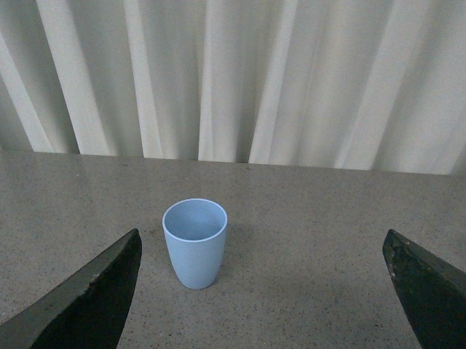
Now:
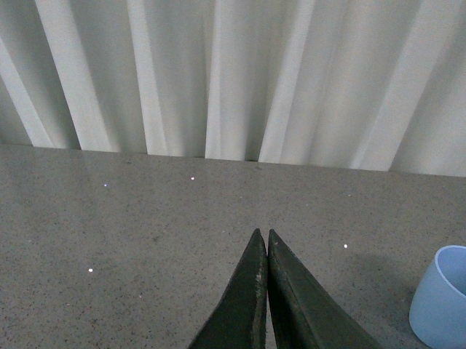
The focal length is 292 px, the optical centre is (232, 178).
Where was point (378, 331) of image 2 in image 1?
[356, 307]
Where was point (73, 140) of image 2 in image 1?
[73, 145]
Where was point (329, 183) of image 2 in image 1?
[314, 181]
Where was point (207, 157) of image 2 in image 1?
[200, 159]
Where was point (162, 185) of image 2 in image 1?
[157, 185]
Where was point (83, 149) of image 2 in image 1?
[82, 153]
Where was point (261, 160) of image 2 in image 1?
[251, 161]
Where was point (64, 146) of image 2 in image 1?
[64, 151]
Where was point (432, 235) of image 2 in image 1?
[409, 225]
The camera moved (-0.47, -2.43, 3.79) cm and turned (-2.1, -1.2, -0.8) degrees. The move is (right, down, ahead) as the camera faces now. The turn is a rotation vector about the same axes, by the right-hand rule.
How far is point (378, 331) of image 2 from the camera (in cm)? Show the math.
In image 1: (356, 307)
Lens distortion: small
Corrected for the turn = (356, 307) rotated by (2.1, 1.2, 0.8) degrees = (360, 297)
Disparity in y = 297 - 331 = -34 px
Pixels from centre = 297 - 178 = 119 px
Depth = (focal length × move down - pixels from centre × move ahead) / disparity = (292 × (-2.43) - 119 × 3.79) / (-34) = (-709.56 - 451.01) / (-34) = -1160.57 / (-34) = 34.1 cm
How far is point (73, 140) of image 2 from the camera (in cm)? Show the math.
In image 1: (73, 145)
Lens distortion: small
Corrected for the turn = (73, 145) rotated by (2.1, 1.2, 0.8) degrees = (81, 132)
Disparity in x = 81 - 73 = 8 px, too small to triangulate
Depth by eye ≈ 67.1 cm
